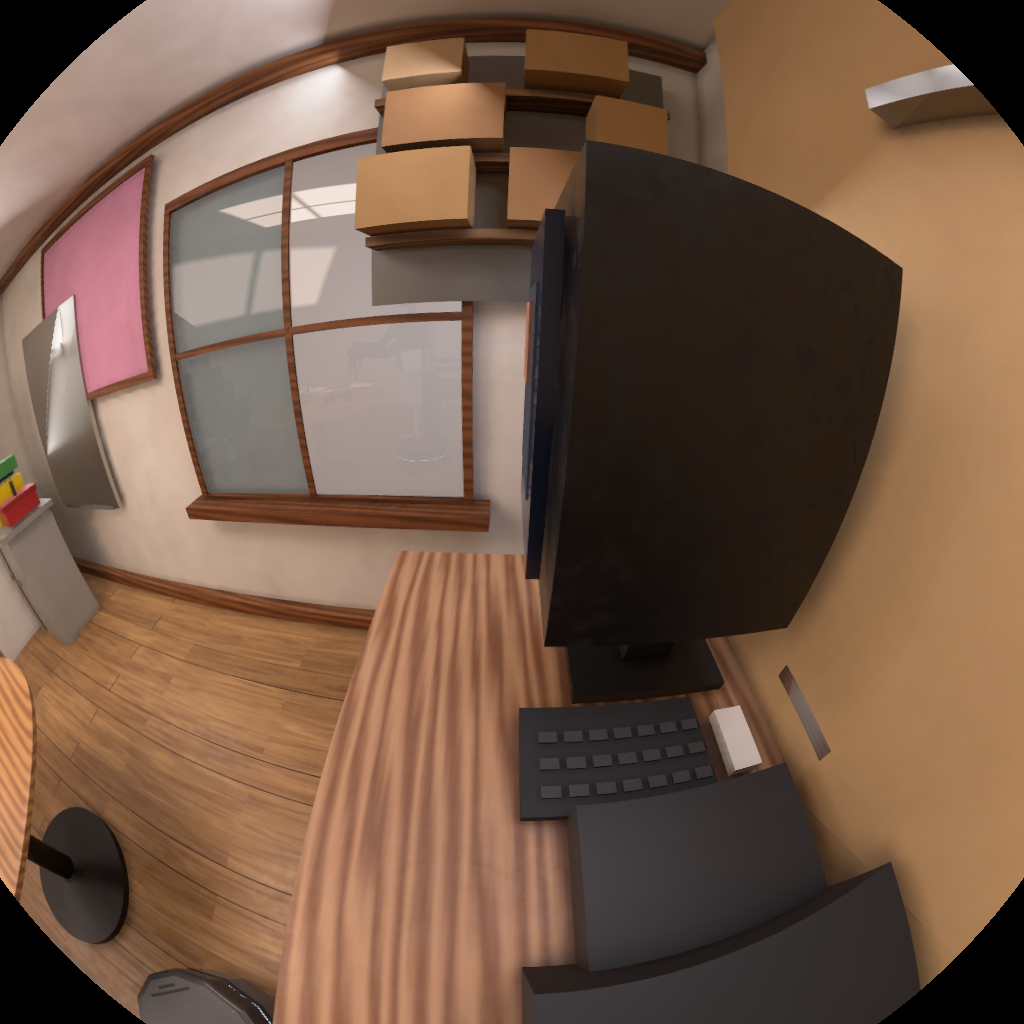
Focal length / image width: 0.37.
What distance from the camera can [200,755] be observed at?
1.007 m

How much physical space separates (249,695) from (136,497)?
1.392m

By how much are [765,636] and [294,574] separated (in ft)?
6.456

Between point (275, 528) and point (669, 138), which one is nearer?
point (669, 138)

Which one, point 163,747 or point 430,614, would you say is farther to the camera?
point 163,747

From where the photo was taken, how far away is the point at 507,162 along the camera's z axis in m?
0.740

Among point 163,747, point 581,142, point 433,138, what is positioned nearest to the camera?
point 433,138

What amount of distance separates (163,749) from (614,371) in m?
2.164

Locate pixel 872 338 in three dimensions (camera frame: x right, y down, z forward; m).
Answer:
(0.384, -0.185, 0.242)

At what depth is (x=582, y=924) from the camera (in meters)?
0.253

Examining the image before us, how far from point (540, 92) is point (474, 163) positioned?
323 mm

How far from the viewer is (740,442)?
0.311 metres

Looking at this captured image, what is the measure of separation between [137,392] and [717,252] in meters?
2.297

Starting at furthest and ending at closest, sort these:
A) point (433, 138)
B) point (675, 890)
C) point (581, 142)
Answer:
point (581, 142) → point (433, 138) → point (675, 890)

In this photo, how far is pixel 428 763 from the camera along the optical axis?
52.3 cm

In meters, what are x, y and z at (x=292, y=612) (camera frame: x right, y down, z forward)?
(-1.185, 0.542, 1.764)

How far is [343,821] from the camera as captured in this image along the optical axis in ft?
1.339

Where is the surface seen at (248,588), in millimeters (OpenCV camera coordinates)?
(-1512, 439, 1784)

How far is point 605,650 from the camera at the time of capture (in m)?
0.724

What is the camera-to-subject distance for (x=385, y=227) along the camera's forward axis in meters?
0.770

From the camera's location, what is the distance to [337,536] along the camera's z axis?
62.75 inches

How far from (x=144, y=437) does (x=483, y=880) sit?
230.0 cm

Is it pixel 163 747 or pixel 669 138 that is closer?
pixel 669 138
